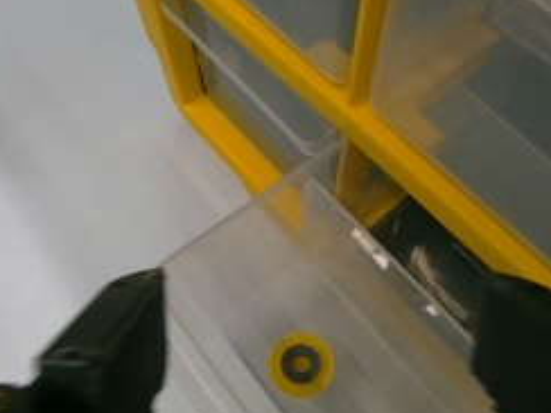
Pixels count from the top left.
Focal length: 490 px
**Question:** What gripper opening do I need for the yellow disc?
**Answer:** 29 millimeters

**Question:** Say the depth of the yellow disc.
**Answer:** Somewhere near 230 millimeters.

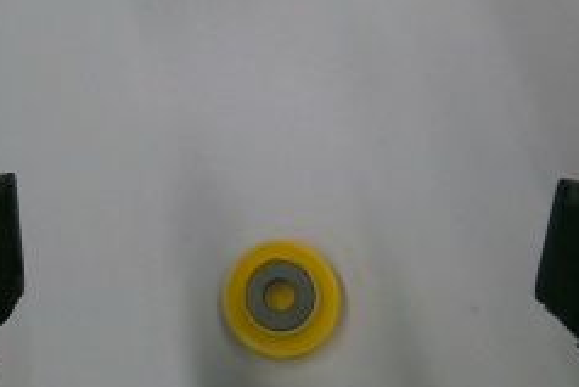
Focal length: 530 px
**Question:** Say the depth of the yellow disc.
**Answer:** Somewhere near 133 millimeters.

